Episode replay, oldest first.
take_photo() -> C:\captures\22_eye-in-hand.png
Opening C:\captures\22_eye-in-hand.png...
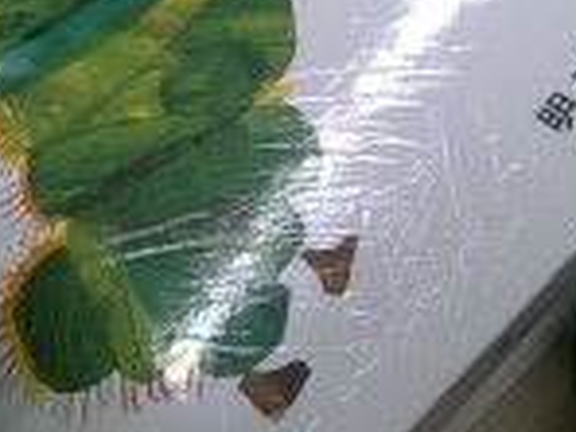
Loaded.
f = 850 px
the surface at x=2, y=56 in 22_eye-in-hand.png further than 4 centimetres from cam yep
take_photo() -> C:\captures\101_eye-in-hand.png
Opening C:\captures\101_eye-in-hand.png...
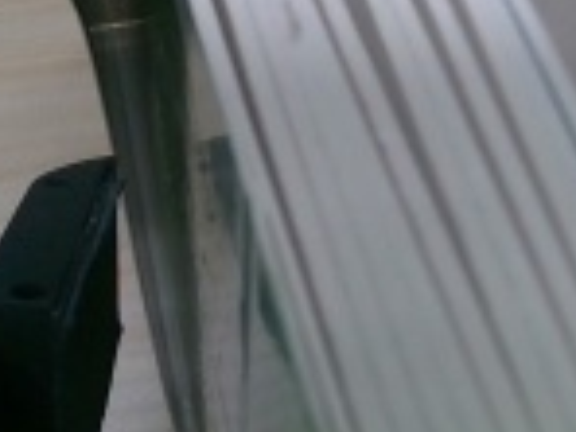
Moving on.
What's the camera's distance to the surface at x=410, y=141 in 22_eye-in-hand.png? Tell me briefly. Maybe 8.7 centimetres.
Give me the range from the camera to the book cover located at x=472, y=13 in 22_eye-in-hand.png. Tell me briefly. Depth: 8.9 centimetres.
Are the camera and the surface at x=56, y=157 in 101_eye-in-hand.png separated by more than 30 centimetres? nope
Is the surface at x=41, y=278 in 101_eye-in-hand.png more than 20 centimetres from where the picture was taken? nope
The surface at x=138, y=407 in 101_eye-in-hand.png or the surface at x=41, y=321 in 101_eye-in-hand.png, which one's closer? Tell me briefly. The surface at x=41, y=321 in 101_eye-in-hand.png, by the look of it.
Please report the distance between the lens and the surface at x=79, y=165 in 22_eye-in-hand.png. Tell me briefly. Close to 9.6 centimetres.
